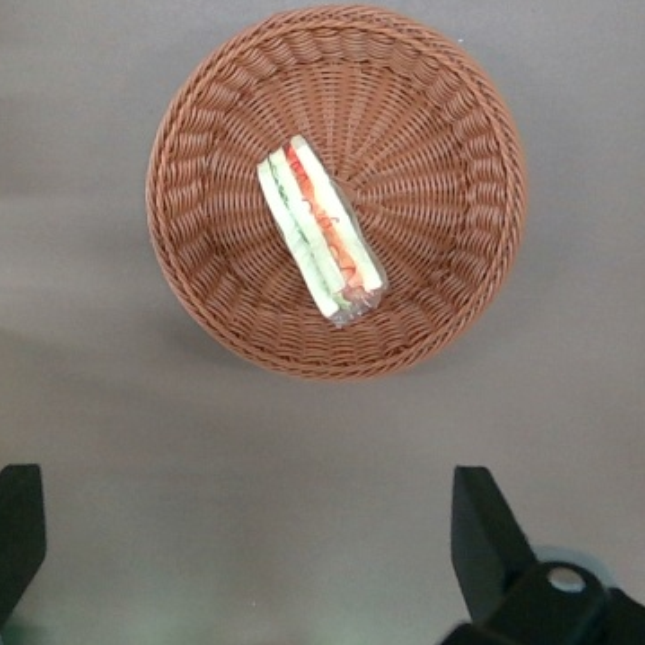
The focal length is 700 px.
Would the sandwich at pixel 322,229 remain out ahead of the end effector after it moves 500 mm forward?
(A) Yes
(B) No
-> B
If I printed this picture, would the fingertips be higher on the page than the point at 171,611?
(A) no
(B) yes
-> B
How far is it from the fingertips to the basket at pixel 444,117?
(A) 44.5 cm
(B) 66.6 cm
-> A
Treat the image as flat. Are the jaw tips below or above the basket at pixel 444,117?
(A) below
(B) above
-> A
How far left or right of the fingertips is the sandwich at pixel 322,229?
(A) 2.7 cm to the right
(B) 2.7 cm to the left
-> A
